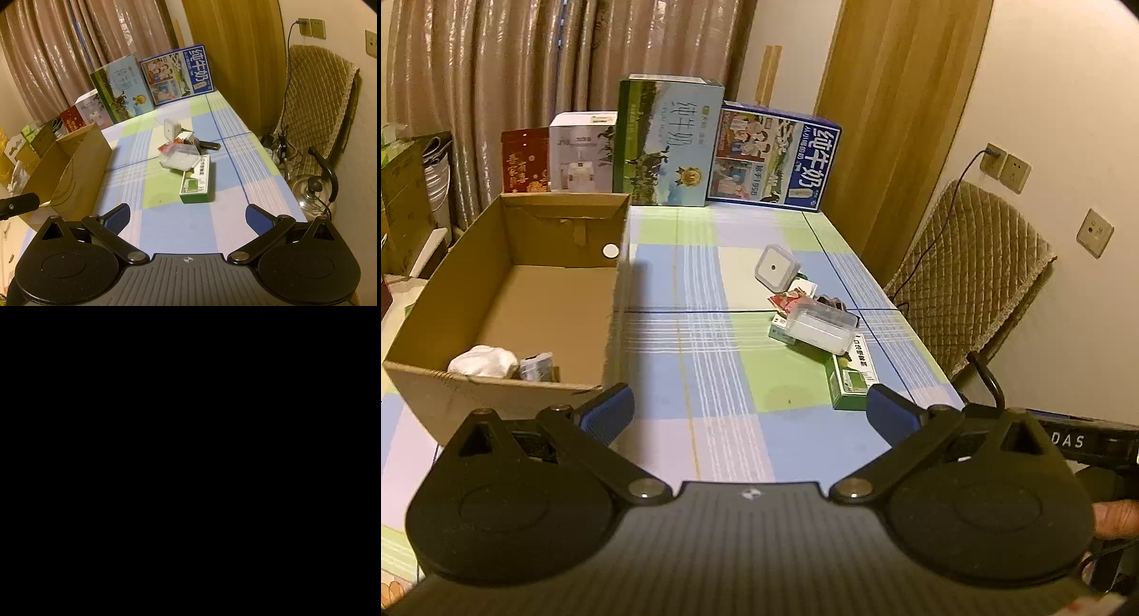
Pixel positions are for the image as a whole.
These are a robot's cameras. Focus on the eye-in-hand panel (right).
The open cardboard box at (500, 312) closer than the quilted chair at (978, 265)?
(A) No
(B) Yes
B
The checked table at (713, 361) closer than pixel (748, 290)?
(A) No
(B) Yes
B
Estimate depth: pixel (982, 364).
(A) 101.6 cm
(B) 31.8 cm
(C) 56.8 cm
C
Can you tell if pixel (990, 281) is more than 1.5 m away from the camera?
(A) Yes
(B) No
B
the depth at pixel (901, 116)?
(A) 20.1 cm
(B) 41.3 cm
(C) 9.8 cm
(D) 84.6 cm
D
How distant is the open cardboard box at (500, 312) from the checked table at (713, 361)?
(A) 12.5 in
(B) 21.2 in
A
